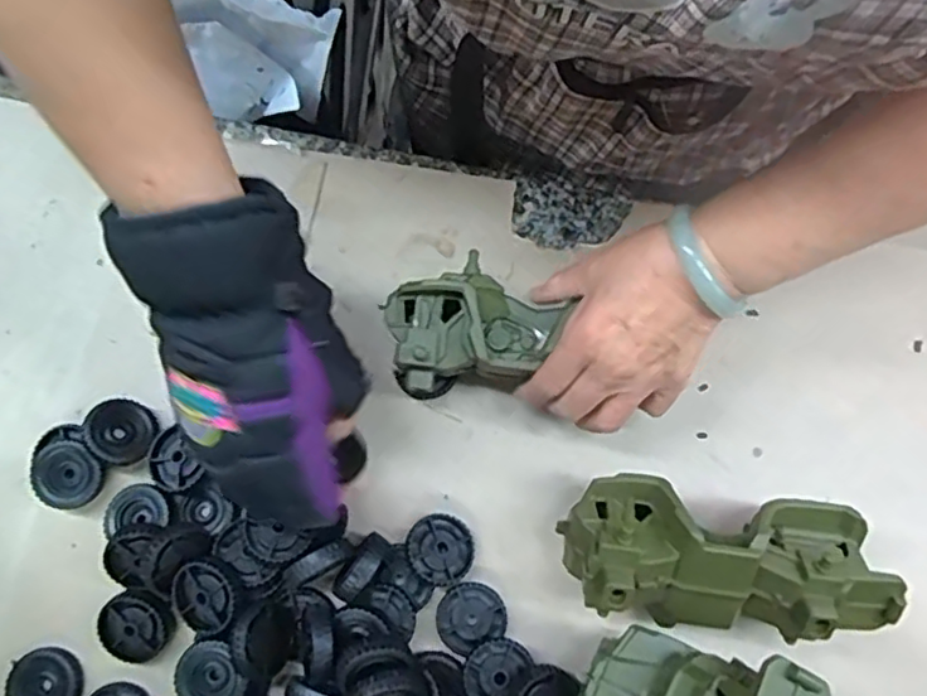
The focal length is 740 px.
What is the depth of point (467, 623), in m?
0.471
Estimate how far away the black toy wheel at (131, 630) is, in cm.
46.7
